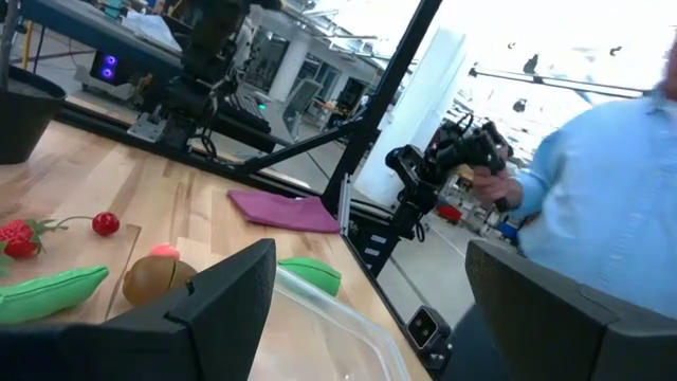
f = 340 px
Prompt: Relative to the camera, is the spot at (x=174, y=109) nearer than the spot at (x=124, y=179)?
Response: No.

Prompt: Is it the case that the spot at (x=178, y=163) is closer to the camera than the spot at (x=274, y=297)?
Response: No.

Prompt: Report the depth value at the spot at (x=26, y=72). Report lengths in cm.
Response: 45.5

